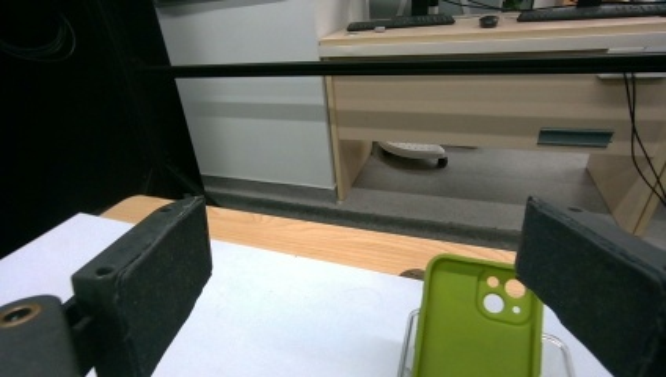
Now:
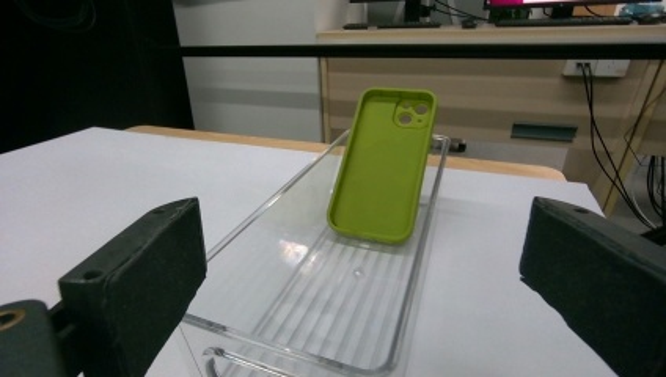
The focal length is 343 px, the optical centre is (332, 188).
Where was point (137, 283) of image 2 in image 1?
on the gripper
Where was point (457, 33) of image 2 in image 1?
[477, 35]
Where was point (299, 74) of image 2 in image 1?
[302, 85]
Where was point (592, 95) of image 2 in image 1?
[635, 97]
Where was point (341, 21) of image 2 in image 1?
[343, 20]
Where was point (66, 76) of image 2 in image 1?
[51, 109]
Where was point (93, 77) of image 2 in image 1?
[80, 107]
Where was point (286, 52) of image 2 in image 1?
[289, 71]
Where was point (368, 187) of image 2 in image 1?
out of view
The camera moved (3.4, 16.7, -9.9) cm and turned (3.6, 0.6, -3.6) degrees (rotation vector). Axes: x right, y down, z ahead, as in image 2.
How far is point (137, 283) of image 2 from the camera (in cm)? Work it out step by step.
In image 1: it moves with the camera, so can't triangulate
Estimated depth: about 6.5 cm
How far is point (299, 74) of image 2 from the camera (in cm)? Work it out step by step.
In image 1: (302, 85)
Lens distortion: small
With the camera's turn undone = (302, 85) rotated by (-3.6, -0.6, 3.6) degrees = (305, 106)
Shift in y = 106 - 74 = 32 px
Pixels from centre = 106 - 188 = -82 px
Depth = (focal length * move down - pixels from centre * move ahead) / shift = (343 * 16.7 - (-82) * (-9.9)) / 32 = (5728.1 - 811.8) / 32 = 4916.3 / 32 = 153.6 cm
